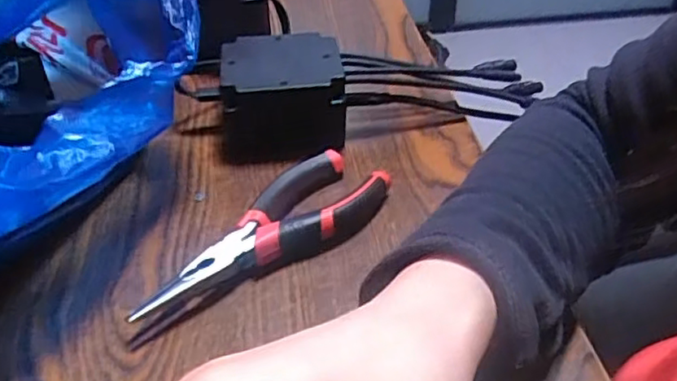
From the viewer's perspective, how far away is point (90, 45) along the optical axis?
0.432m

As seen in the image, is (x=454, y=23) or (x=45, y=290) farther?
(x=454, y=23)

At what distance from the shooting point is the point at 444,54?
167.6 centimetres

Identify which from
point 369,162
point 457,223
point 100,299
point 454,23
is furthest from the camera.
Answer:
point 454,23

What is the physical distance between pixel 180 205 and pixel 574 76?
2.048 m

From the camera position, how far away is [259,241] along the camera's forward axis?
1.054ft

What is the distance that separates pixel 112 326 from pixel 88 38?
0.220m

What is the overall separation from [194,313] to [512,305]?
167mm

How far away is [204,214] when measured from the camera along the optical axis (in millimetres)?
365

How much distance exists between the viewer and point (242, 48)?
415 millimetres

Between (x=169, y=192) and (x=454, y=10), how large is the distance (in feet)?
5.451

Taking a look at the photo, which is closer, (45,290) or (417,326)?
(417,326)

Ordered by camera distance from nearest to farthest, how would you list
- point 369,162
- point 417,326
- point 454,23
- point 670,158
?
point 417,326, point 670,158, point 369,162, point 454,23

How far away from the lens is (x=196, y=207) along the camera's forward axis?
0.369 metres

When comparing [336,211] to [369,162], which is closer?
[336,211]

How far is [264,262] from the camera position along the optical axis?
0.323 metres

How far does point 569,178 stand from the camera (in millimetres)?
275

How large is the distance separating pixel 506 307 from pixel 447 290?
0.075ft

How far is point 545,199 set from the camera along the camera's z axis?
0.256 m

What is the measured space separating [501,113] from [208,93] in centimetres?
20.1

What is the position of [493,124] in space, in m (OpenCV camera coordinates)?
(0.107, -0.045, 0.437)

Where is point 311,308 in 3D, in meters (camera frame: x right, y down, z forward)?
(-0.013, 0.058, 0.312)

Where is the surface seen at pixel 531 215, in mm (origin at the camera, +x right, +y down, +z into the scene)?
(74, 10, 243)
